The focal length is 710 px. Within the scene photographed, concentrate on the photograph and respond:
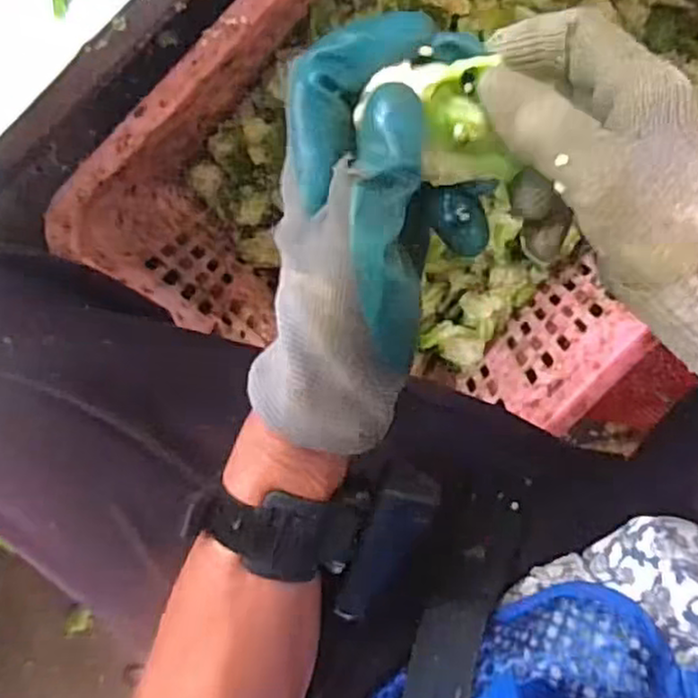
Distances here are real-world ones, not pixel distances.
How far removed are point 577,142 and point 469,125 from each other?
0.131 feet

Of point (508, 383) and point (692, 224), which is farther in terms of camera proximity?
point (508, 383)

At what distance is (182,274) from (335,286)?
296 millimetres

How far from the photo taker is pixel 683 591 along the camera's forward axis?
328mm

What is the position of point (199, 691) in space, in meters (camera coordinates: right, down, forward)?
(-0.060, 0.137, 0.311)

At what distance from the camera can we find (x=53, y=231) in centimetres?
44.2

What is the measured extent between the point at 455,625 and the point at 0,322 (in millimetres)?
257

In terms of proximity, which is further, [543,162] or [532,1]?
[532,1]

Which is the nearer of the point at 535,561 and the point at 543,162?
the point at 543,162

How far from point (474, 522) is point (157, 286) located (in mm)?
257

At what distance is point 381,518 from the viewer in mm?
328

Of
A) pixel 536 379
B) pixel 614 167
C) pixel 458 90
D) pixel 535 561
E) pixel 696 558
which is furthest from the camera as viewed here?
pixel 536 379

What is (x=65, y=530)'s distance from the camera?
0.351 metres

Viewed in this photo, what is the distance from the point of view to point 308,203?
27.1 cm

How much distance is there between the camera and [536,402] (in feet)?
1.652

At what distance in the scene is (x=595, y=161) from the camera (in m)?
0.245

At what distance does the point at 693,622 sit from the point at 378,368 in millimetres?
180

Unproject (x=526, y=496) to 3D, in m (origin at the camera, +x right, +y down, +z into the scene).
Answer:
(0.103, 0.083, 0.417)

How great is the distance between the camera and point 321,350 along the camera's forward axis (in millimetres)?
279

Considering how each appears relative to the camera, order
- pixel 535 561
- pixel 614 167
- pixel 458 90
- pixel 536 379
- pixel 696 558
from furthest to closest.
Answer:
1. pixel 536 379
2. pixel 535 561
3. pixel 696 558
4. pixel 458 90
5. pixel 614 167

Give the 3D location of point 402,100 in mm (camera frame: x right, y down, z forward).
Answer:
(20, -90, 247)

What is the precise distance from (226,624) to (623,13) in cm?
56.5

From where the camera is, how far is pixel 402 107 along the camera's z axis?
0.809 ft
